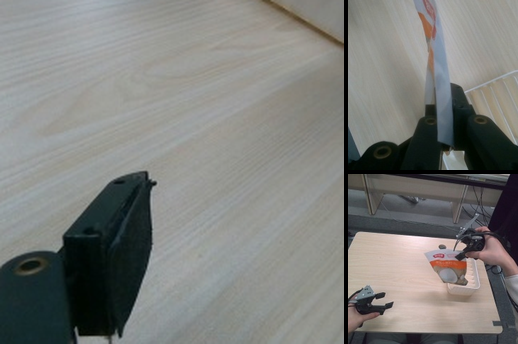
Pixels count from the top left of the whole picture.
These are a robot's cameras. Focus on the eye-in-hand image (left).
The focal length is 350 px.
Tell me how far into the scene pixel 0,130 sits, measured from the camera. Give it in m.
0.212 m
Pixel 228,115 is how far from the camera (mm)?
238 mm
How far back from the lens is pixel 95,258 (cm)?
7.1 cm
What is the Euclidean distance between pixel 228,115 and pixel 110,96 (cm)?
7.9 cm
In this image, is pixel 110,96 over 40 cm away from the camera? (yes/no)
no
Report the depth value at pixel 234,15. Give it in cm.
34.2 cm
